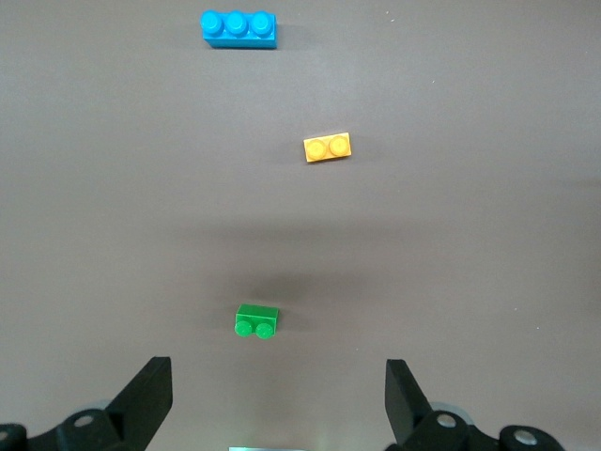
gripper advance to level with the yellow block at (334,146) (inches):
14.0
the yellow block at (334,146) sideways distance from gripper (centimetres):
right 5.3
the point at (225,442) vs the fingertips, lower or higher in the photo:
lower
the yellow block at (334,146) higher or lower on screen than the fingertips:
higher
